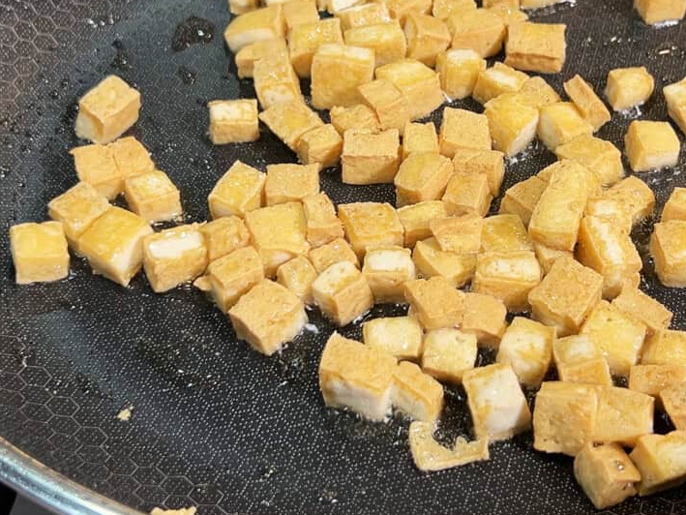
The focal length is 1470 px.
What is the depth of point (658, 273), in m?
0.39
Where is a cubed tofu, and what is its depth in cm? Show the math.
Location: (356, 378)
Endpoints: (327, 340), (387, 413)
Size in the image = sqrt((387 - 327)^2 + (413 - 340)^2) = 94 px
Actual size: about 2.3 cm
Distance from the camera = focal length * actual size / size in the image = 1470 * 2.3 / 94 = 36.0 cm
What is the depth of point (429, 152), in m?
0.41
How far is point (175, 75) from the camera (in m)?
0.44
